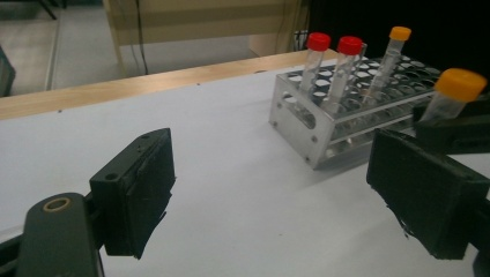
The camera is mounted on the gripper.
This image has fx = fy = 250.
<question>If the red cap located at x=349, y=47 and the orange cap located at x=460, y=83 swapped places, on which side of the red cap located at x=349, y=47 would the orange cap located at x=460, y=83 then be in the image, right or left?</question>
<answer>Left</answer>
<question>If this photo were rotated 180 degrees, would the orange cap located at x=460, y=83 end up to the right or left of the red cap located at x=349, y=47?</question>
<answer>Left</answer>
<question>In a nearest-first ordering of the red cap located at x=349, y=47 and the orange cap located at x=460, y=83 by distance from the camera, would placing the orange cap located at x=460, y=83 second be wrong or correct?</question>
<answer>Wrong</answer>
